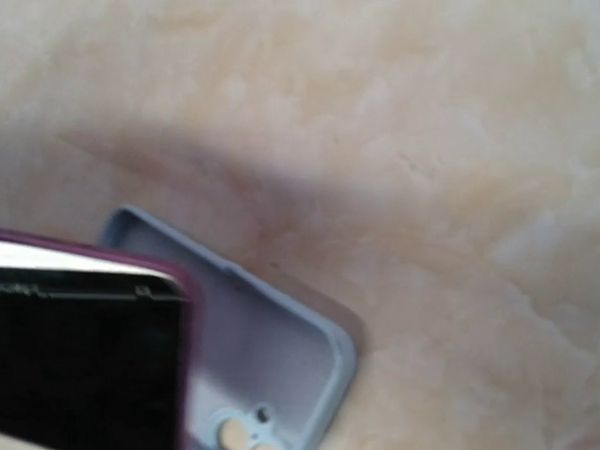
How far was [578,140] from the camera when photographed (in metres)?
0.155

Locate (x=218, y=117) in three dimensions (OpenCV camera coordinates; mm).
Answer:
(-39, -52, 248)

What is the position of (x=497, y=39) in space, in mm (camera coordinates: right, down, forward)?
(72, -68, 179)

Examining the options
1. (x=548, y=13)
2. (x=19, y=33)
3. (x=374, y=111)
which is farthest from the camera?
(x=19, y=33)

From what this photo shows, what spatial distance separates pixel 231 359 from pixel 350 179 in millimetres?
85

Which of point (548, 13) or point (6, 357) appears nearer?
point (6, 357)

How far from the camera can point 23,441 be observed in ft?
0.504

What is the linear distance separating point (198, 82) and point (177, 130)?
2.8 cm

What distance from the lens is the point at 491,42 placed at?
0.592 feet

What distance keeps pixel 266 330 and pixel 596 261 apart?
12.0 centimetres

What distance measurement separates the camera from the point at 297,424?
0.183 m

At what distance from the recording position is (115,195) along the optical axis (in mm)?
277

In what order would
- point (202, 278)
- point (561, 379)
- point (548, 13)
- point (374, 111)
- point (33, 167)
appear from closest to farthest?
point (561, 379) < point (548, 13) < point (374, 111) < point (202, 278) < point (33, 167)

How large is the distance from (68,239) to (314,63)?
17.5 centimetres

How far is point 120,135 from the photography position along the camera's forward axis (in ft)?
0.951

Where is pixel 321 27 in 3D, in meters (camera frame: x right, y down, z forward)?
(0.010, -0.088, 0.227)

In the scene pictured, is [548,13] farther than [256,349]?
No

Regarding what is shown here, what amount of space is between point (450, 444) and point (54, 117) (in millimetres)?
322

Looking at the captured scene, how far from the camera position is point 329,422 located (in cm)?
17.7

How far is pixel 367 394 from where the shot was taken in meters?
0.172

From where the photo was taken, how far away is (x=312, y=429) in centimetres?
17.9

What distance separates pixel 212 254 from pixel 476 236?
113 millimetres

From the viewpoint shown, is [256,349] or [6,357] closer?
[6,357]
